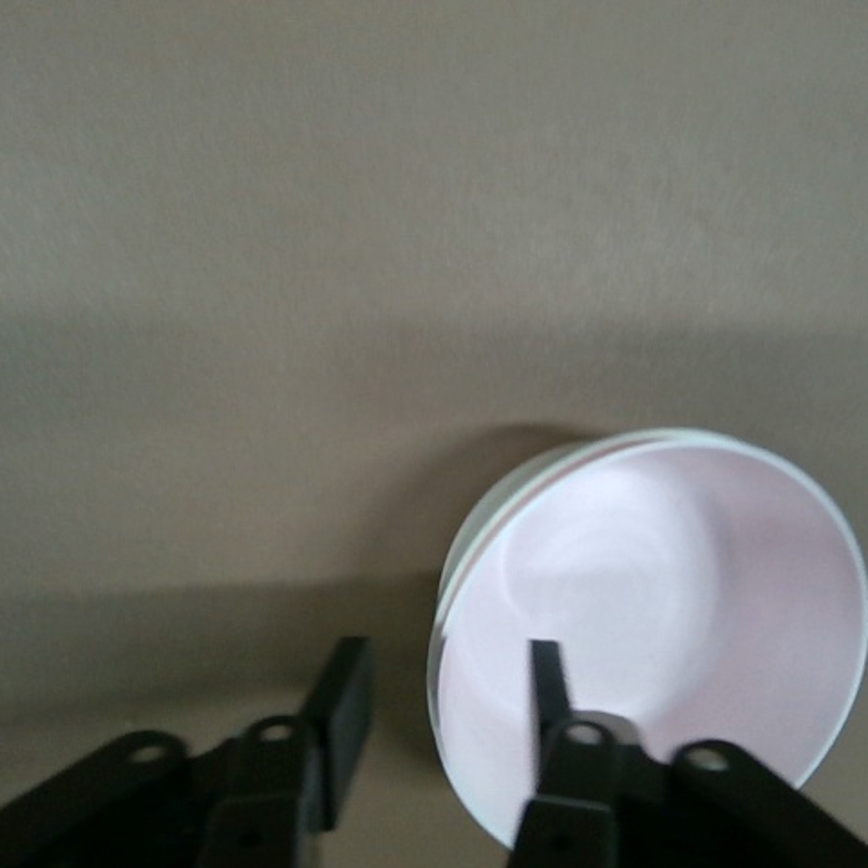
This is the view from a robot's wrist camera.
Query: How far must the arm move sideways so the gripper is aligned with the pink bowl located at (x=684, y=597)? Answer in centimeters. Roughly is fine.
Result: right: 7
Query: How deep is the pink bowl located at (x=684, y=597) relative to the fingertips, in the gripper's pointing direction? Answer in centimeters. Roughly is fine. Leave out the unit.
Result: 5
